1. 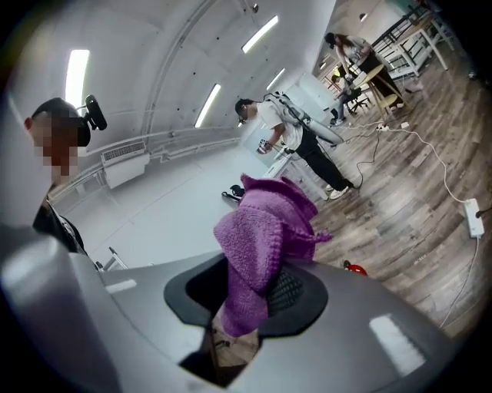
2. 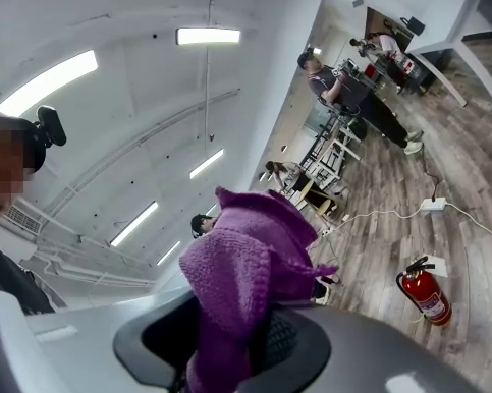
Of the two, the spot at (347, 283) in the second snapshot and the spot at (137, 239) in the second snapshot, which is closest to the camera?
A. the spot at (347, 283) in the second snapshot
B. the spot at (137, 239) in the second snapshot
A. the spot at (347, 283) in the second snapshot
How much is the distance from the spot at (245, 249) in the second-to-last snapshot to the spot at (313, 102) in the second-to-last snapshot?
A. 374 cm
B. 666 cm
B. 666 cm
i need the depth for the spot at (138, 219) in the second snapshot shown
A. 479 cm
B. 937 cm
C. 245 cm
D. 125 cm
C. 245 cm
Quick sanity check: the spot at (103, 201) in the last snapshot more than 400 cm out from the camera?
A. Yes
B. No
B. No
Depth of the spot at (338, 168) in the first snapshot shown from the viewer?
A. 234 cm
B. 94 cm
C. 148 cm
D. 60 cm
C. 148 cm
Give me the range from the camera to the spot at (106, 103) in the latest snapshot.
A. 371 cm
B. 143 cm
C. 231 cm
B. 143 cm
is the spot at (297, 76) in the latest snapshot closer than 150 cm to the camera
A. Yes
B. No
B. No
